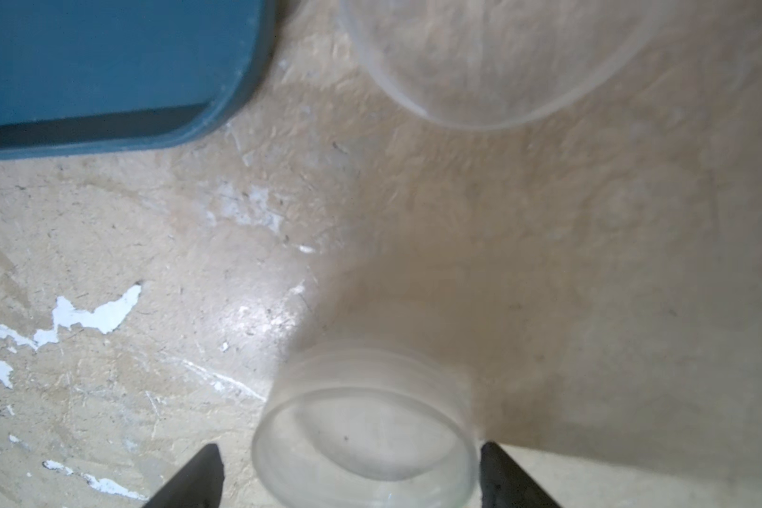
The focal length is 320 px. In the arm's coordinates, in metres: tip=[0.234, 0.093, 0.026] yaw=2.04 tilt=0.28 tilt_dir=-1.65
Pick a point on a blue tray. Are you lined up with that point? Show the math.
Blue tray: at (93, 75)
Spot straight below the gripper: (361, 421)
Gap right in the image ≈ -0.079 m
Gap up in the image ≈ 0.101 m
Image right, in the arm's axes = (cos(yaw), sin(yaw)) = (cos(2.04), sin(2.04)) = (-0.452, 0.892)
Image up, in the arm's axes = (-sin(yaw), cos(yaw)) = (-0.892, -0.452)
Move = gap right * image right + gap up * image up = -0.079 * (-0.452, 0.892) + 0.101 * (-0.892, -0.452) = (-0.054, -0.116) m
New position = tip + move = (0.234, 0.093) + (-0.054, -0.116) = (0.180, -0.023) m
Distance to move = sqrt((-0.054)^2 + (-0.116)^2) = 0.128 m
Lined up (within 0.02 m)? 0.128 >= 0.02, so no
